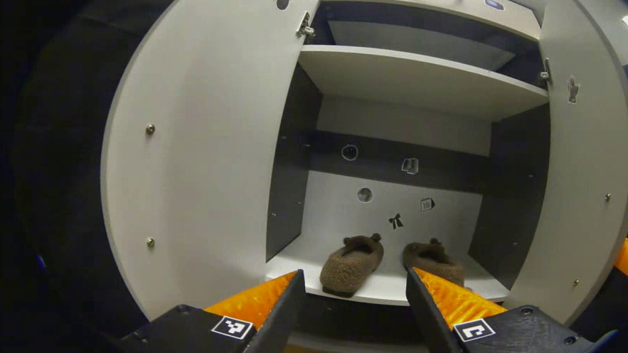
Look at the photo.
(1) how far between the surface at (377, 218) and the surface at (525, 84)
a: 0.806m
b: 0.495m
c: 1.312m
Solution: b
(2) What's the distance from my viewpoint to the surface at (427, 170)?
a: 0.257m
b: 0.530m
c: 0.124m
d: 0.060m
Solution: b
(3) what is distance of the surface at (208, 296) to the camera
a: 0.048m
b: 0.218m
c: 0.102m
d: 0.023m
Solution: b
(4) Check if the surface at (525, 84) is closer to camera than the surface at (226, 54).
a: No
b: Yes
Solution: a
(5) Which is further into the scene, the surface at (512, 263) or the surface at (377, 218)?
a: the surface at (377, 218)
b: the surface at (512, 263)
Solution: a
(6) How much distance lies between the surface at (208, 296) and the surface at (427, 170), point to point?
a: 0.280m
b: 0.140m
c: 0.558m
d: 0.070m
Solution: c
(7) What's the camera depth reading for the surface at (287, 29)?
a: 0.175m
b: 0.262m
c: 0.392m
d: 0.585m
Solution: b
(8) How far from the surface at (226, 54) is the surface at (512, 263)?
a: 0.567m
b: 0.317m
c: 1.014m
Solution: a
